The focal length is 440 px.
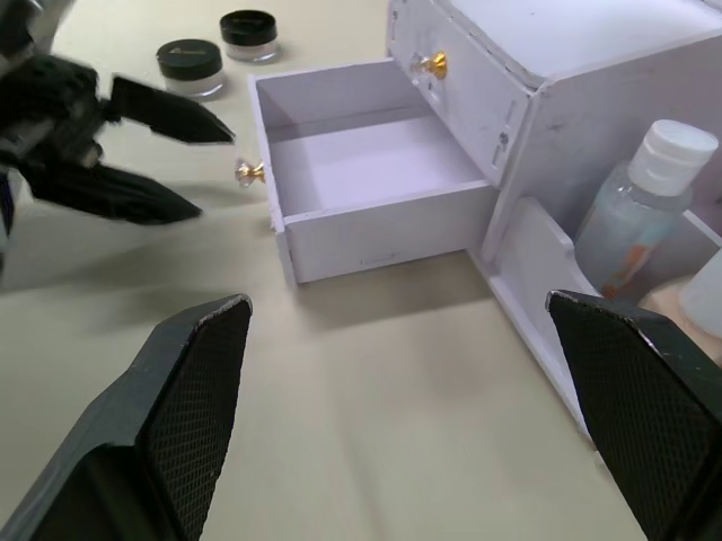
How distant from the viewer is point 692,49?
0.178m

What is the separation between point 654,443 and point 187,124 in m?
0.286

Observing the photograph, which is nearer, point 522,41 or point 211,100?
point 522,41

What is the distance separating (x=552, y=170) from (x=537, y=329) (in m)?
0.077

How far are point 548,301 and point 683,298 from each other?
3.69 inches

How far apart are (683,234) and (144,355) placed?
21.1cm

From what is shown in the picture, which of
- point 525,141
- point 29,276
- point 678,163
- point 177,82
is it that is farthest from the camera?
point 177,82

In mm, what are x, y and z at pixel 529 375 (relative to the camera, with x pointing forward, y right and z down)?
(219, 84, 53)

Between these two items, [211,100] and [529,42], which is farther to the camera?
[211,100]

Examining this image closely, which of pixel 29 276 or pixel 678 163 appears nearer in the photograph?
pixel 678 163

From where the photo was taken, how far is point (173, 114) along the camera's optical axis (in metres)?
0.273

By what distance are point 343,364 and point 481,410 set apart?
0.069 metres

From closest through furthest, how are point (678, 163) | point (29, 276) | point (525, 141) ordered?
point (678, 163)
point (525, 141)
point (29, 276)

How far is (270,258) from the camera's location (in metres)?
0.260

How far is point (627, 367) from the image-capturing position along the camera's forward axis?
0.240 ft

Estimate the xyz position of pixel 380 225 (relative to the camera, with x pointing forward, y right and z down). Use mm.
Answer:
(225, 10, -22)

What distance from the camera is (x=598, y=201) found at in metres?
0.193

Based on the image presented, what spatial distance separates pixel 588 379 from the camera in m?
0.086

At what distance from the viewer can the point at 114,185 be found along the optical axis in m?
0.213

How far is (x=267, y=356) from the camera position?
0.724 feet

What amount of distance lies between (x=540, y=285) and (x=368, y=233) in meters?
0.087

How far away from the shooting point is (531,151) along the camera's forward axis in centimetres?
18.9

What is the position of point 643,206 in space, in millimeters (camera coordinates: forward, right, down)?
(172, 111, -24)
